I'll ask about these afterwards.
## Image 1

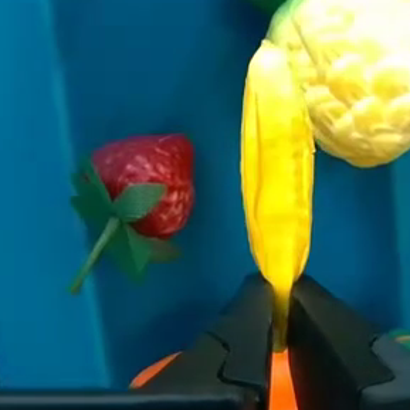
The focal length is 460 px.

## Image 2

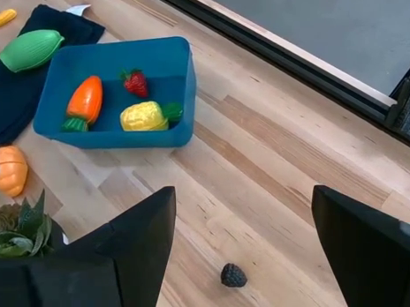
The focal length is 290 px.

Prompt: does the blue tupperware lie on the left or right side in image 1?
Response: left

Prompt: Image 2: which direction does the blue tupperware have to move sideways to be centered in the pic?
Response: right

